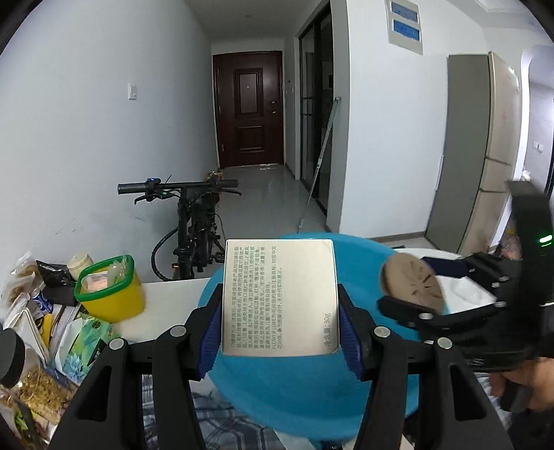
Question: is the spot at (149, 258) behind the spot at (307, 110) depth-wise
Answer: No

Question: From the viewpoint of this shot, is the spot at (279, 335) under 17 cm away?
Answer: Yes

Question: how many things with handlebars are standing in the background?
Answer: there's just one thing with handlebars.

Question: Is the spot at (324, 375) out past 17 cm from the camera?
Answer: Yes

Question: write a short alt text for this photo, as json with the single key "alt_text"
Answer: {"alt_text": "a black gripper holding a pale square object over a round blue surface, with a hallway behind"}

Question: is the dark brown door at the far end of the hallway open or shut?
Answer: shut

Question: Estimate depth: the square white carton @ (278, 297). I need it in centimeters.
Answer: 9.9 cm from the camera.

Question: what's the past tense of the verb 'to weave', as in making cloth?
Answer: wove

